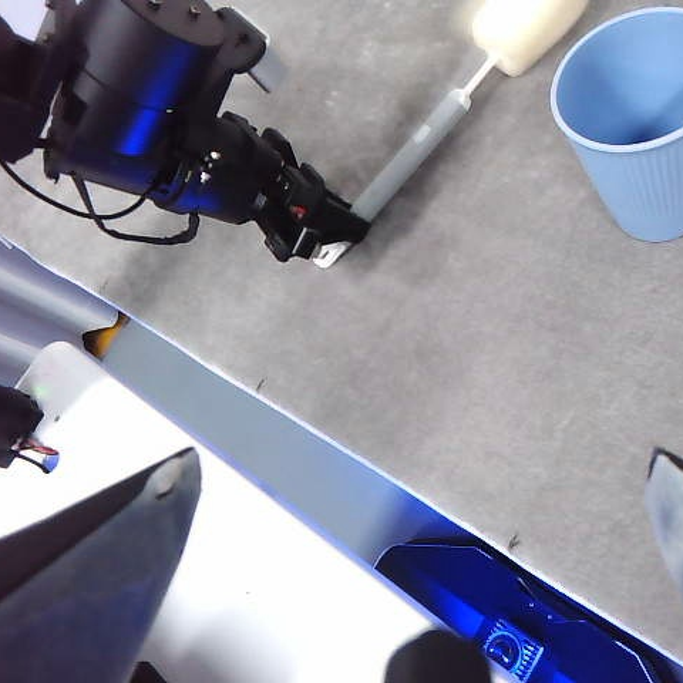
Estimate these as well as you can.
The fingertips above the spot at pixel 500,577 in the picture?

yes

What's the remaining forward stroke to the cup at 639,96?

0.268 meters

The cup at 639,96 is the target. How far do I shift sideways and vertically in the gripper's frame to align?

0.118 meters right and 0.069 meters up

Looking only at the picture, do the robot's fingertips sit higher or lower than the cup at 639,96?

lower

